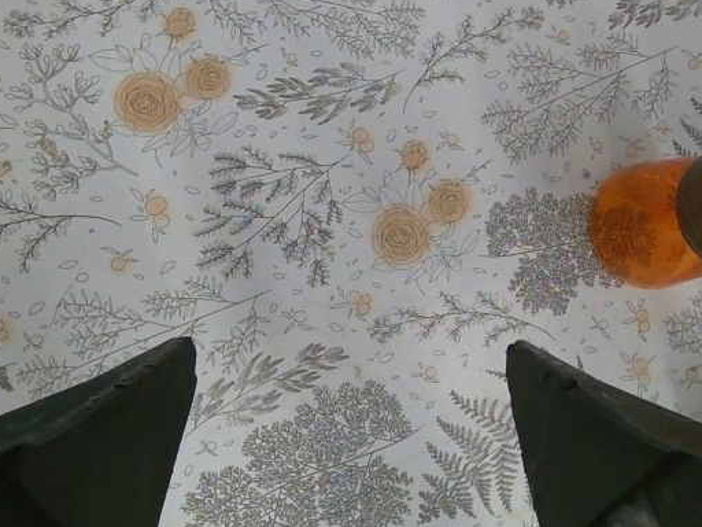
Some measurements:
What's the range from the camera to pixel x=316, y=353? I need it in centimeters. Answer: 34.3 centimeters
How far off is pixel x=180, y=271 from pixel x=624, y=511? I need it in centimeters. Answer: 29.4 centimeters
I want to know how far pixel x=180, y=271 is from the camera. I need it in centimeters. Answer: 33.4 centimeters
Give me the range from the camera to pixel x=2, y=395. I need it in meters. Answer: 0.312 meters
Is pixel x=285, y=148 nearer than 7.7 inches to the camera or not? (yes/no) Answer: no
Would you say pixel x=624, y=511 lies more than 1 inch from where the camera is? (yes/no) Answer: yes
